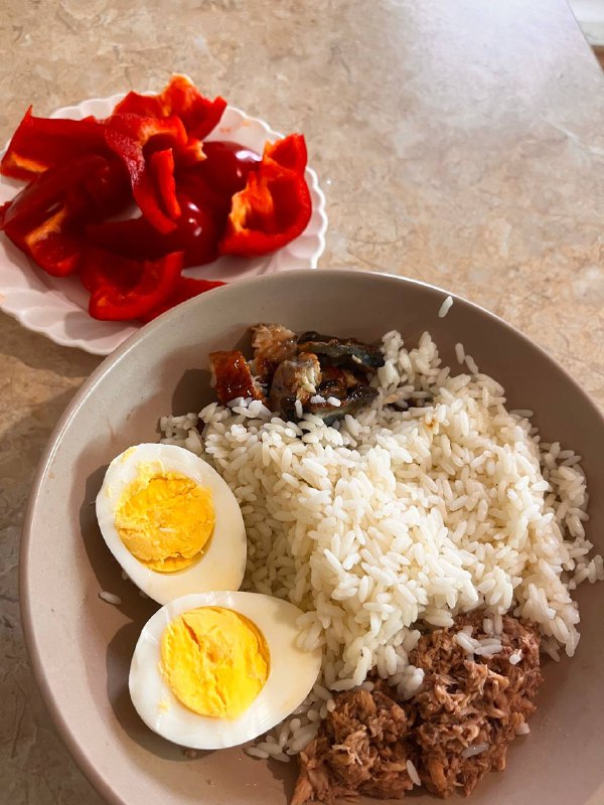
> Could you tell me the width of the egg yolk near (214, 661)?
3.0 cm
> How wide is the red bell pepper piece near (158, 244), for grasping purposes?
2.4 cm
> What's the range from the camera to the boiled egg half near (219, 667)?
31.2 cm
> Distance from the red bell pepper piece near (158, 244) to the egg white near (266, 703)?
18.3 cm
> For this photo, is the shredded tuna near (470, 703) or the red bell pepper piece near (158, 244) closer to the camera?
the shredded tuna
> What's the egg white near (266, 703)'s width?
4.4 cm
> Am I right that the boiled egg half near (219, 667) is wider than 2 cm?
yes
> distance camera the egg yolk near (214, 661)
31.2 cm
